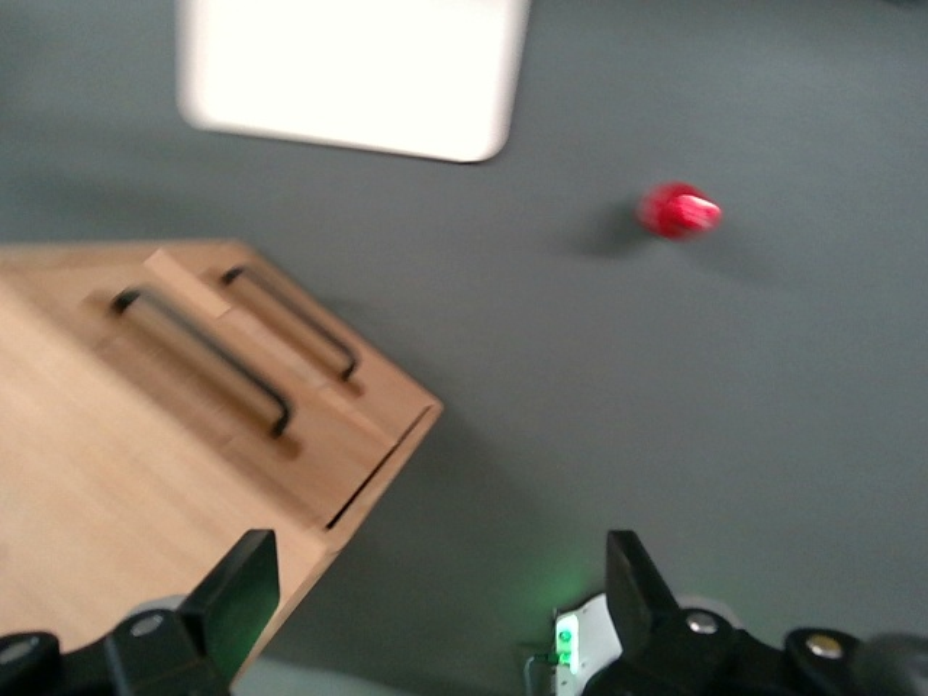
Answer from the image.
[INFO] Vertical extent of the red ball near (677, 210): 117 millimetres
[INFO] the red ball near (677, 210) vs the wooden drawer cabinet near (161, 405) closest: the wooden drawer cabinet
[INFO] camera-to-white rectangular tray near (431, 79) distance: 616 millimetres
